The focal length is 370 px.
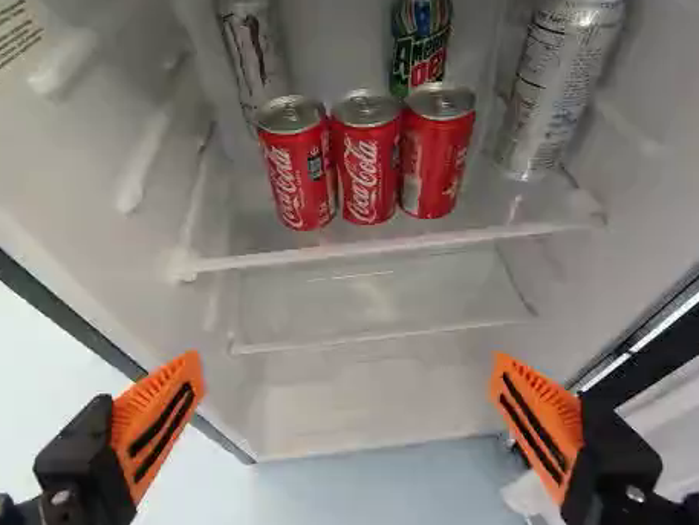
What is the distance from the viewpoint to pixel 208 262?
12.97 inches

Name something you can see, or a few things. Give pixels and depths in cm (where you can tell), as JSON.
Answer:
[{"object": "green-and-red can", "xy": [421, 40], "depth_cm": 40.2}, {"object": "slim silver can", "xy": [248, 40], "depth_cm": 36.1}, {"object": "fridge shelf", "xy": [380, 250]}, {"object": "tall silver can", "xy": [563, 75], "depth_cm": 29.5}]

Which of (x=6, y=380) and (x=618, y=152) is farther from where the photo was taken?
(x=6, y=380)

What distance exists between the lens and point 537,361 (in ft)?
1.595

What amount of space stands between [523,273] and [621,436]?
0.406m

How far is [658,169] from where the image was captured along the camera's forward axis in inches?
10.94

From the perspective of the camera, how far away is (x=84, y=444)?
0.107 metres

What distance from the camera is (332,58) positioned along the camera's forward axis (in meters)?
0.461

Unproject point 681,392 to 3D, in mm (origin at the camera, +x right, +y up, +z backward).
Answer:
(215, -84, -230)

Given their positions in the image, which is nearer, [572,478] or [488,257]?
[572,478]

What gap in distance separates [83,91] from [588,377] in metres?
0.521

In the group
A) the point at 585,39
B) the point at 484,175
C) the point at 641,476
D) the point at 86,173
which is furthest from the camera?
the point at 484,175

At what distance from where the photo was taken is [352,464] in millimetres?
557

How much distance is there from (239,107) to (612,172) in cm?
42.1

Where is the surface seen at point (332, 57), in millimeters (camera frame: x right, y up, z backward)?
(-21, 250, -460)

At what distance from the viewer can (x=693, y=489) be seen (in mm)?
229

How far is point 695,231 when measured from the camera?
0.255 m

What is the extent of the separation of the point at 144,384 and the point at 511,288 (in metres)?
0.491
